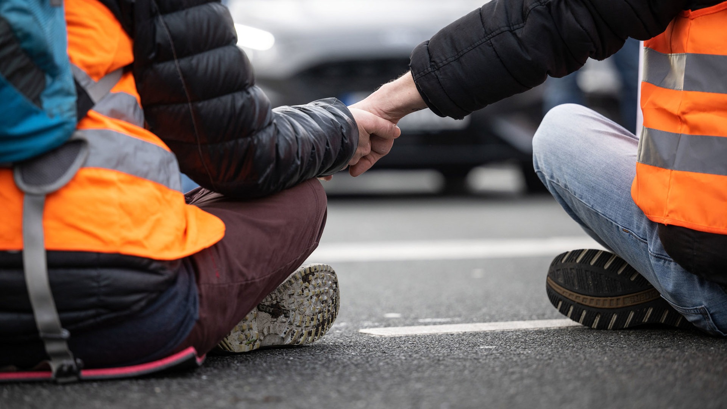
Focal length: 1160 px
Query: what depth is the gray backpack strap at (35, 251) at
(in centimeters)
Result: 153 centimeters
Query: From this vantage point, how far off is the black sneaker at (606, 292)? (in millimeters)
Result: 2012 millimeters
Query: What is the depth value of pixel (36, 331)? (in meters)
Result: 1.58 meters
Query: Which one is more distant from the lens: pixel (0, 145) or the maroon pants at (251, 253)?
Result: the maroon pants at (251, 253)
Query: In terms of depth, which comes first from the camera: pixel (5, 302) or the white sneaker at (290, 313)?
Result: pixel (5, 302)
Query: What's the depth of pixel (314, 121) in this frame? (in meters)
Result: 1.82 meters
